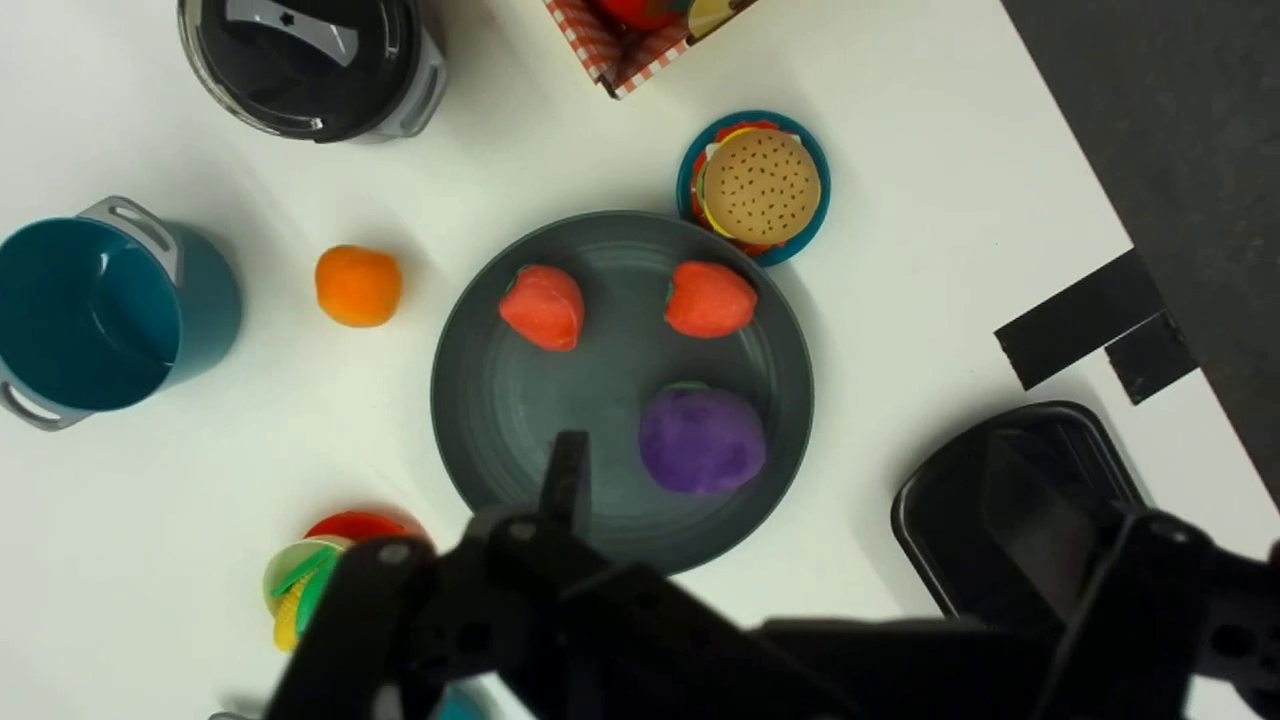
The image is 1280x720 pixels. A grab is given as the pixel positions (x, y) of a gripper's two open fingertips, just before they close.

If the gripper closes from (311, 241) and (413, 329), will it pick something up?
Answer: Yes

